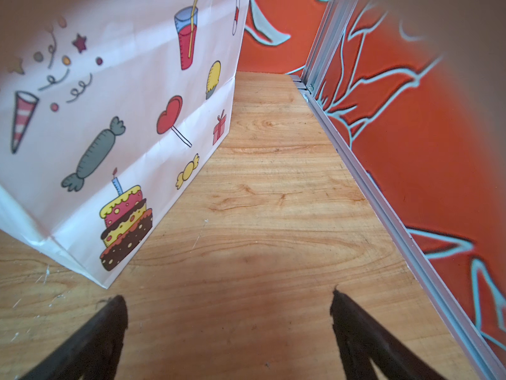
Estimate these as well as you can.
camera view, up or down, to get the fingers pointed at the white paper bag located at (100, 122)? Up
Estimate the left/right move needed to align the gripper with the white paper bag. 62 millimeters left
